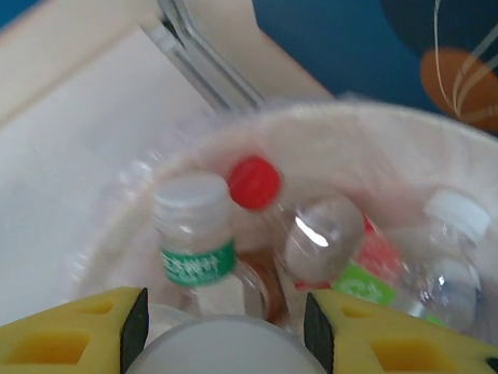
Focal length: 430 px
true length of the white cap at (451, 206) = 0.034 metres
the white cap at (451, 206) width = 0.017 metres
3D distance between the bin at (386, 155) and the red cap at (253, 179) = 0.075 metres
